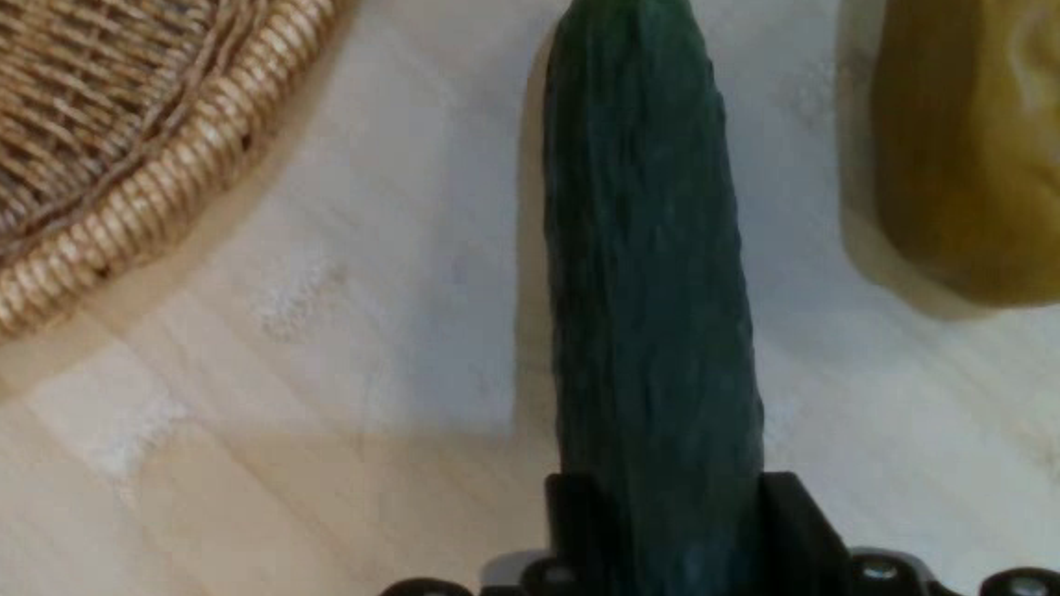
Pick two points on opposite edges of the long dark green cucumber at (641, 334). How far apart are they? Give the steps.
Real size ~ 3.2 cm
Edges: (554, 343), (751, 324)
Size in pixels = sqrt((751 - 554)**2 + (343 - 324)**2) = 198 px
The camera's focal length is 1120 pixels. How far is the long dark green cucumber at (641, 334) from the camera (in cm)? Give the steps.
Distance from the camera = focal length * real size / size in pixels = 1120 * 3.2 / 198 = 18.1 cm
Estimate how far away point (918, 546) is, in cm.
23.7
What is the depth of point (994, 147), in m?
0.205
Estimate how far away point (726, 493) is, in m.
0.169
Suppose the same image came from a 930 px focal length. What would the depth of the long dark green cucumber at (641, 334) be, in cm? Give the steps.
Distance from the camera = focal length * real size / size in pixels = 930 * 3.2 / 198 = 15.0 cm
